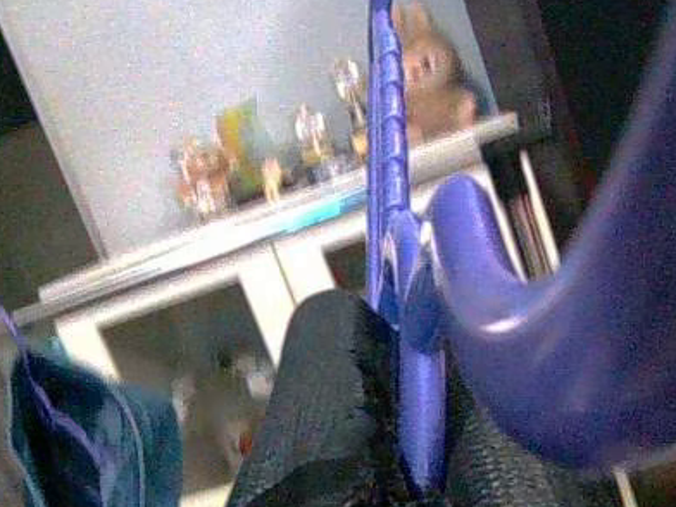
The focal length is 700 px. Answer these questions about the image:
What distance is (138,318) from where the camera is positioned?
3.420 feet

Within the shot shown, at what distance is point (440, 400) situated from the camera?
0.069m

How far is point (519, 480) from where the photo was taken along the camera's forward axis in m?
0.064

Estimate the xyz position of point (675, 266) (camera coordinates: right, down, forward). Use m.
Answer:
(0.023, 0.001, 0.049)

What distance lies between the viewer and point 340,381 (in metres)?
0.069

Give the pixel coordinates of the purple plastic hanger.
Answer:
[397,181]

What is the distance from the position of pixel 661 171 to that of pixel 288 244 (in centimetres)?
88.0

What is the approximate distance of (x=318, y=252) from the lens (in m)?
0.917

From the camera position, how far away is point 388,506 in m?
0.061

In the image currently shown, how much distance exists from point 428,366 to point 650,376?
2.4 centimetres

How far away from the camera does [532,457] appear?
0.213ft

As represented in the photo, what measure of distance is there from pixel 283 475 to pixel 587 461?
0.085 ft

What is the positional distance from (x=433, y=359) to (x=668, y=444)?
0.077 feet

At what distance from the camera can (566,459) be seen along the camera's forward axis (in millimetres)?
58

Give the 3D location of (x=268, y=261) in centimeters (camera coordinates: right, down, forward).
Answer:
(-9.5, 1.1, 93.9)
